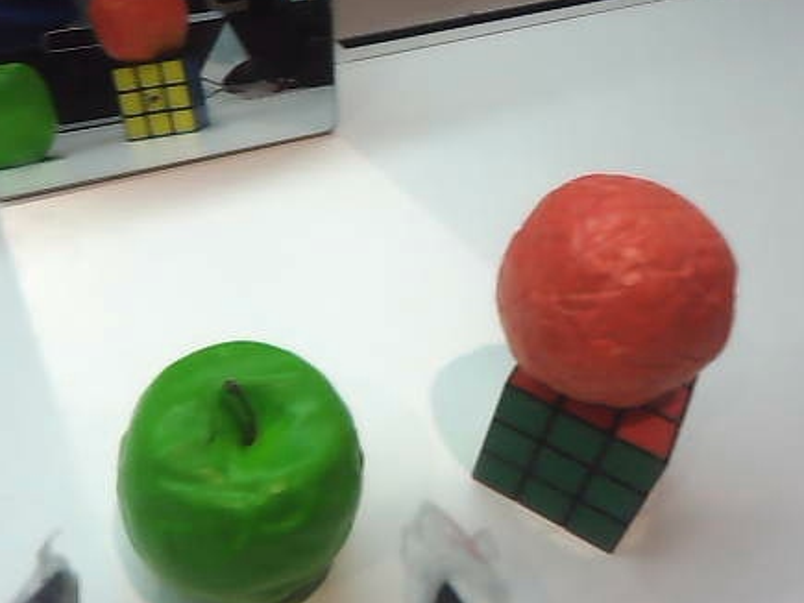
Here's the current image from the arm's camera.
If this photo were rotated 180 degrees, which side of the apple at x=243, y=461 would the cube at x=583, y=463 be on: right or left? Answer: Left.
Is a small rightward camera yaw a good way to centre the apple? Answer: No.
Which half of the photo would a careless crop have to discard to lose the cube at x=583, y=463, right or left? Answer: Right.
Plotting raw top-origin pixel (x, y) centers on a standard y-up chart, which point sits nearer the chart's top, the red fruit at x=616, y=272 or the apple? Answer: The apple.
